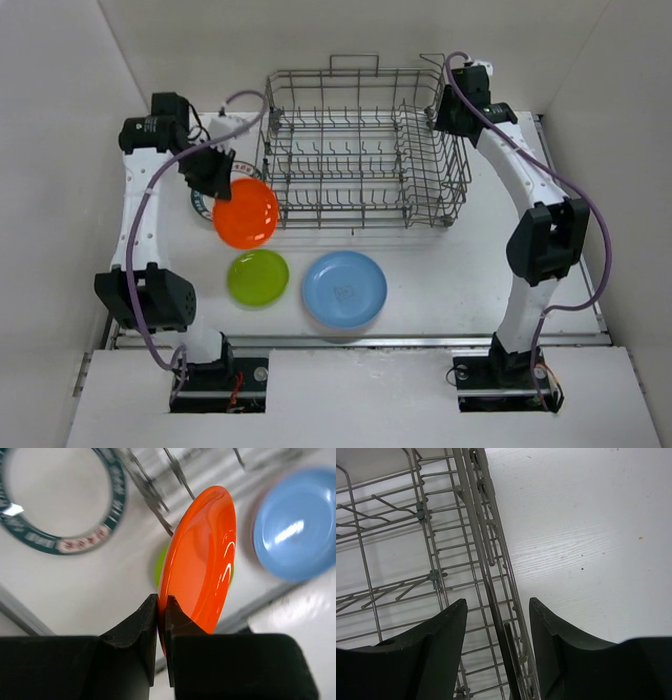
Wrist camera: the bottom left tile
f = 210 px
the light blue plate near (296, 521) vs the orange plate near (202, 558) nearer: orange plate
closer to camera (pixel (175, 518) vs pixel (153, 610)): pixel (153, 610)
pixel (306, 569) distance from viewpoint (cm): 40.5
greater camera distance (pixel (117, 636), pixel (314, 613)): pixel (314, 613)
